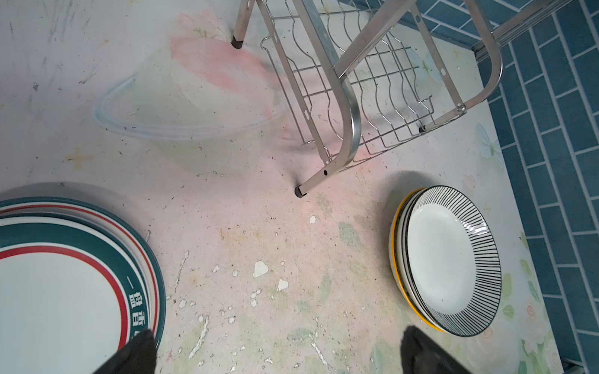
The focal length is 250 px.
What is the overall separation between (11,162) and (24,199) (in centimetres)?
5.1

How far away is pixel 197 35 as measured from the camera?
1.106 feet

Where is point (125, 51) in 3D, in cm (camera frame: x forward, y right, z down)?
(28.9, -21.2, -15.4)

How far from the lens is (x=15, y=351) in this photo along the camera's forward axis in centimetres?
18.6

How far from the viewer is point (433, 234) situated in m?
0.427

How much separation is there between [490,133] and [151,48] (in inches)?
28.29

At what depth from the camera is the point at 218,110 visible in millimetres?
327

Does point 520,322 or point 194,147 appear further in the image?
point 520,322

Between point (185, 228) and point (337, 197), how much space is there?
21.8 cm

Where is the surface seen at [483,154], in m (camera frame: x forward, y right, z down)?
(0.597, 0.407, -0.067)

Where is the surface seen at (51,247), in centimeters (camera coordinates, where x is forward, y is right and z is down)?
(19.6, -21.3, 4.8)

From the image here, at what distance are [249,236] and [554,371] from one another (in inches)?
26.15

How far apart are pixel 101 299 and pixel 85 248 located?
4.8 cm

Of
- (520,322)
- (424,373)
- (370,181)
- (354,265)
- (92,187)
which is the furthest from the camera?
(520,322)

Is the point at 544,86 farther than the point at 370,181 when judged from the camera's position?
Yes

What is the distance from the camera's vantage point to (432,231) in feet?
1.402

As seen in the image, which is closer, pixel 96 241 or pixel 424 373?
pixel 424 373

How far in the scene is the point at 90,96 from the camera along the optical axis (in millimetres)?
261

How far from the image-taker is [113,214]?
0.809ft

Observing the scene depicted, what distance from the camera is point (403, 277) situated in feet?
1.145

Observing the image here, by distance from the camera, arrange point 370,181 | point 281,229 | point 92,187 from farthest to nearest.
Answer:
point 370,181
point 281,229
point 92,187

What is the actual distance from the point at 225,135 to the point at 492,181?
585 mm

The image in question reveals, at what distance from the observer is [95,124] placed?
10.10 inches
